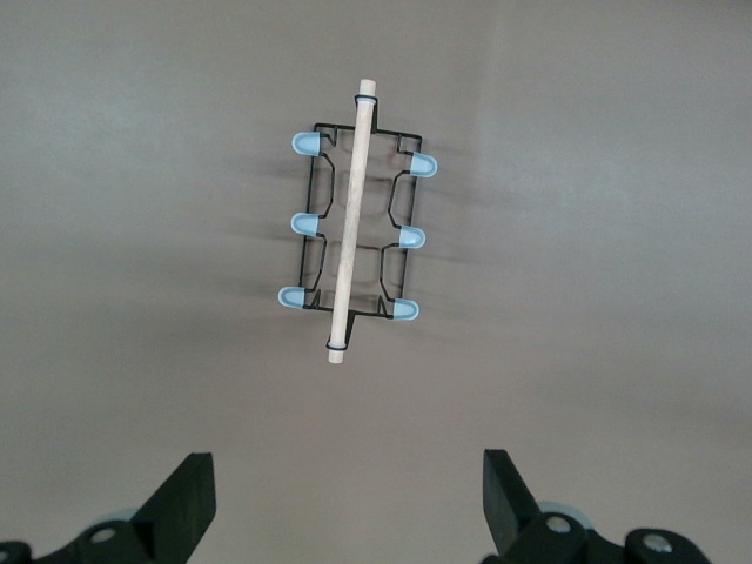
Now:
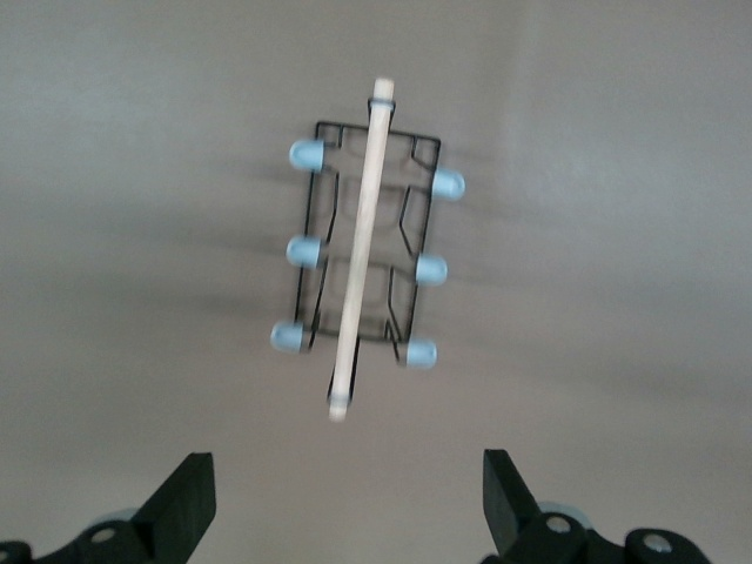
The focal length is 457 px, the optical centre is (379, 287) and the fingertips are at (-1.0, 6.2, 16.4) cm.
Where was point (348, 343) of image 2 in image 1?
[343, 299]
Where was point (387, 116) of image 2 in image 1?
[370, 109]
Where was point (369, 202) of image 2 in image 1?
[358, 179]
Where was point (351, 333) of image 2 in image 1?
[345, 290]
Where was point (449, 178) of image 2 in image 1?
[424, 160]
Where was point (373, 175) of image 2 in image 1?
[360, 156]
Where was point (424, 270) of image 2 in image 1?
[406, 237]
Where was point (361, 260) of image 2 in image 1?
[352, 227]
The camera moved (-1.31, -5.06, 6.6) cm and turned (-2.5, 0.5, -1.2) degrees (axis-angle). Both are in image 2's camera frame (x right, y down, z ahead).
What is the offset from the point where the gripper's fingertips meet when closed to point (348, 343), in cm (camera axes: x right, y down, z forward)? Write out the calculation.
Match in image 1: (343, 299)
Lens distortion: small
Corrected for the turn = (343, 299) rotated by (2.5, -0.5, 1.2) degrees = (339, 278)
Shift in y = 278 - 343 = -65 px
Pixels from centre = 278 - 287 = -9 px
Depth = (focal length * move down - pixels from centre * move ahead) / shift = (457 * (-5.06) - (-9) * 6.6) / (-65) = (-2312.42 - (-59.4)) / (-65) = -2253.02 / (-65) = 34.7 cm
Right of the camera = (x - centre x) * depth / focal length = (348 - 379) * 34.7 / 457 = -2.4 cm
Down from the camera = (y - centre y) * depth / focal length = (343 - 287) * 34.7 / 457 = 4.3 cm
From the fingertips = (right, down, depth) - fingertips = (-2.4, 4.3, 34.7) - (-1.0, 6.2, 16.4) = (-1.4, -1.9, 18.3) cm
Between the fingers? no
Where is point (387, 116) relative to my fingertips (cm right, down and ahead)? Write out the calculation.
Match in image 1: (370, 109)
Lens distortion: small
Corrected for the turn = (370, 109) rotated by (2.5, -0.5, 1.2) degrees = (370, 85)
Shift in y = 85 - 116 = -31 px
Pixels from centre = 85 - 287 = -202 px
Depth = (focal length * move down - pixels from centre * move ahead) / shift = (457 * (-5.06) - (-202) * 6.6) / (-31) = (-2312.42 - (-1333.2)) / (-31) = -979.22 / (-31) = 31.6 cm
Right of the camera = (x - centre x) * depth / focal length = (387 - 379) * 31.6 / 457 = 0.6 cm
Down from the camera = (y - centre y) * depth / focal length = (116 - 287) * 31.6 / 457 = -11.8 cm
From the fingertips = (right, down, depth) - fingertips = (0.6, -11.8, 31.6) - (-1.0, 6.2, 16.4) = (1.6, -18.0, 15.2) cm
Between the fingers? no
